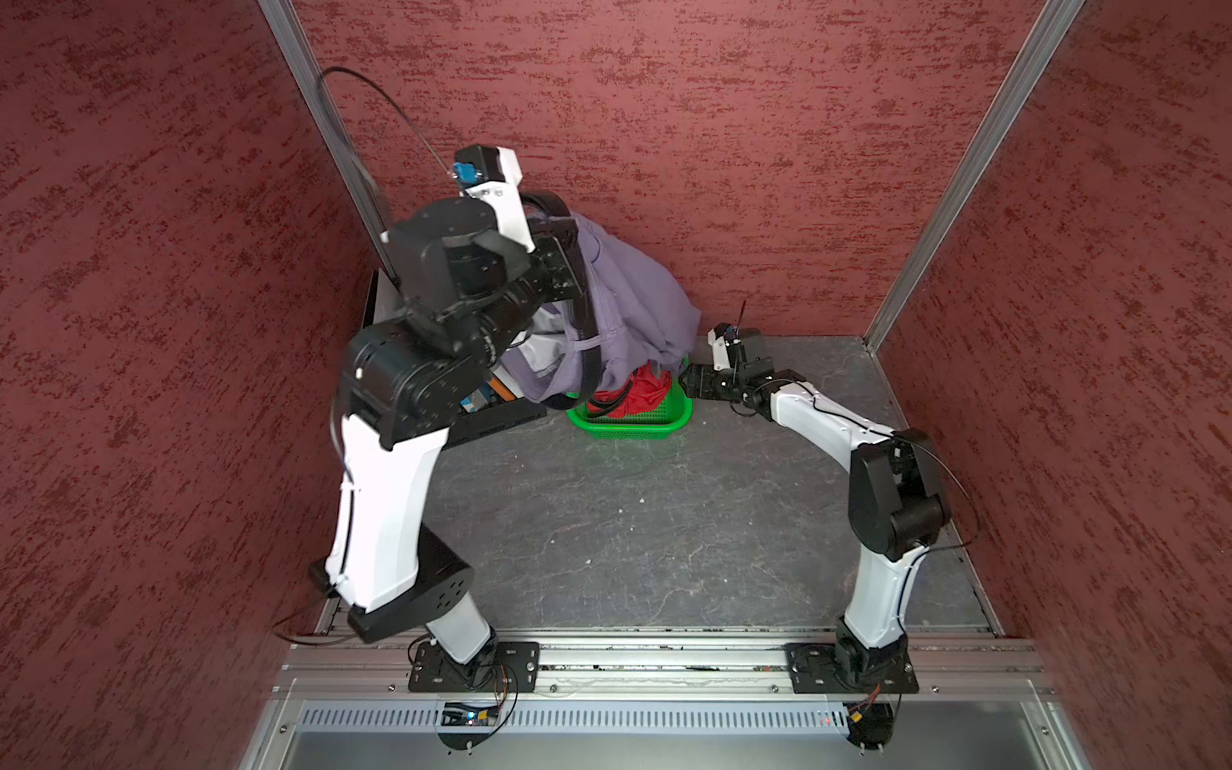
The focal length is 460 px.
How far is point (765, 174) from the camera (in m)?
0.92
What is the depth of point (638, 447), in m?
1.02
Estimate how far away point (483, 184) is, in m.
0.39
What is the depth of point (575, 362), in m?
0.57
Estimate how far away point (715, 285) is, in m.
1.13
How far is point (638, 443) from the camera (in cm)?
102.5
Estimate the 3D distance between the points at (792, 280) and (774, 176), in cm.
27.7
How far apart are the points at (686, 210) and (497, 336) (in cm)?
72.7
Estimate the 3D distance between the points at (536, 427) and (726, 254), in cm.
58.8
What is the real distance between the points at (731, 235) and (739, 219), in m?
0.04
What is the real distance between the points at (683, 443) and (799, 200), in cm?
56.7
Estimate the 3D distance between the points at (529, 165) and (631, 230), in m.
0.25
